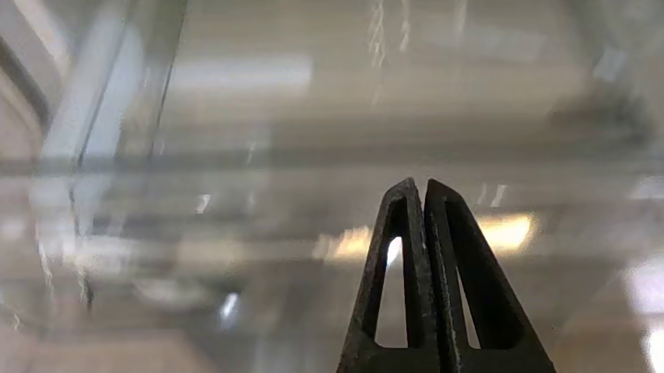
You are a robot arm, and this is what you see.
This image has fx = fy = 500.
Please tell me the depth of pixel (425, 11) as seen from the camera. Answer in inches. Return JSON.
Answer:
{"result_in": 18.7}
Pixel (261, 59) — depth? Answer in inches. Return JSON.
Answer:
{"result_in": 19.2}
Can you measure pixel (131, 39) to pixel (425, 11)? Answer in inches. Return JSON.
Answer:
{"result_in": 10.6}
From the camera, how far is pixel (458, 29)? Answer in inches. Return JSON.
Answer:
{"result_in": 18.6}
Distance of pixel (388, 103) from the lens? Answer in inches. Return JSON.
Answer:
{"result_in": 18.6}
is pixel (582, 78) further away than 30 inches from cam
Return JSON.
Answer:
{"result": false}
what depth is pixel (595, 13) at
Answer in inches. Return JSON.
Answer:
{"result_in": 17.8}
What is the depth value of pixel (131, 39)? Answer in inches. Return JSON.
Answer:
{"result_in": 18.8}
